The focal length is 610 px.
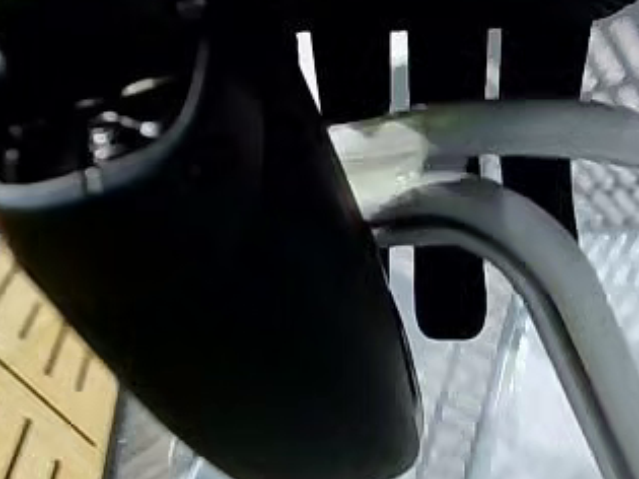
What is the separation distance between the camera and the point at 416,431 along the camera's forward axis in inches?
3.27

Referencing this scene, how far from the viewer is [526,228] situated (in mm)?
95

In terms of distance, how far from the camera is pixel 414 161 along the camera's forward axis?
8.7cm

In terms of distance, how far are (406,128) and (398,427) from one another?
41 mm

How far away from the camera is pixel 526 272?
97mm

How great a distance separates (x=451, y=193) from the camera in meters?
0.091

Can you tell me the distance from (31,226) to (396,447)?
50mm

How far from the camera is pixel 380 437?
75 millimetres

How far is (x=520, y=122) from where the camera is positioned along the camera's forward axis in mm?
86

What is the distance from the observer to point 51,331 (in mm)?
1609

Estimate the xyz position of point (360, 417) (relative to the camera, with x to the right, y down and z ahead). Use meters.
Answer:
(0.005, 0.020, 0.071)

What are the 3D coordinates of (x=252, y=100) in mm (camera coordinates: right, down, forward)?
(-5, -12, 52)

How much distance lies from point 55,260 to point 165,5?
0.93 inches

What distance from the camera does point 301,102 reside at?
0.182 feet

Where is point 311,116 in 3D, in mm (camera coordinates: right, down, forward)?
(-1, -11, 57)
